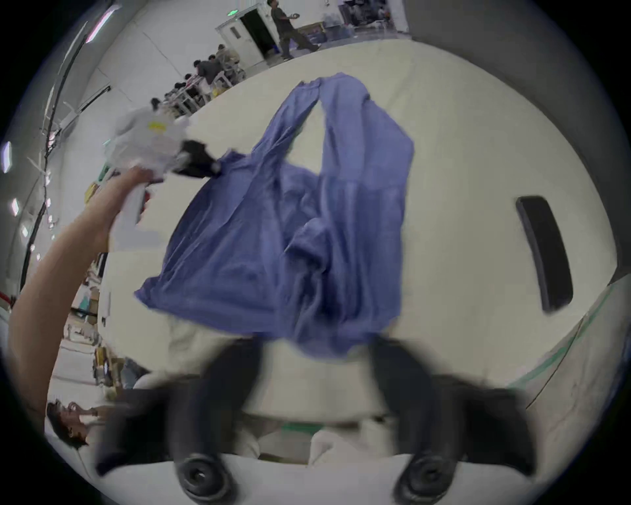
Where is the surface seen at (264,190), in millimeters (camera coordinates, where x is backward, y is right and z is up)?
(-280, -81, 99)

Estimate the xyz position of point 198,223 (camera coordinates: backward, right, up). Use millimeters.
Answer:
(-308, -222, 56)

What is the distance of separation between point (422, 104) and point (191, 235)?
512mm

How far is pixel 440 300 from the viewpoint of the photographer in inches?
6.17

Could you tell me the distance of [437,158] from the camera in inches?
8.01

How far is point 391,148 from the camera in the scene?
226 millimetres

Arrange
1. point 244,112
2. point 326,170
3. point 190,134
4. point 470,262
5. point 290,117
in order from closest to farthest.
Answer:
1. point 470,262
2. point 326,170
3. point 290,117
4. point 244,112
5. point 190,134

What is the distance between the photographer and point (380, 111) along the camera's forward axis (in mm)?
267

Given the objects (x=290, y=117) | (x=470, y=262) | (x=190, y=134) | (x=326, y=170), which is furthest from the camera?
(x=190, y=134)

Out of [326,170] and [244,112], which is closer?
[326,170]

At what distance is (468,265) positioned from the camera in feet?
0.511

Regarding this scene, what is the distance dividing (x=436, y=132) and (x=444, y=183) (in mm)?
114

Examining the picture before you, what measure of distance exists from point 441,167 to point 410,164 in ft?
0.149

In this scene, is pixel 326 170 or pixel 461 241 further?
pixel 326 170

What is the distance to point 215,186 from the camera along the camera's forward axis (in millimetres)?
337

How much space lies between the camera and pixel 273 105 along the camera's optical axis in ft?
1.349

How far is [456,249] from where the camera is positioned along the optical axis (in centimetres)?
16.5

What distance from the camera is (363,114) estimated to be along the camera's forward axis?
0.271 meters

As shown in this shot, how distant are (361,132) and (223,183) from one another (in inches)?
10.82

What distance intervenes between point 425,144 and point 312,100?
28.7cm

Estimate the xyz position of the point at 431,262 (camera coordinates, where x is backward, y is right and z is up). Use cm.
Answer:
(-17.2, 12.1, -1.0)

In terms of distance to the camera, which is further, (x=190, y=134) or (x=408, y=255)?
(x=190, y=134)

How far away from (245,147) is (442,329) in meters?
0.474
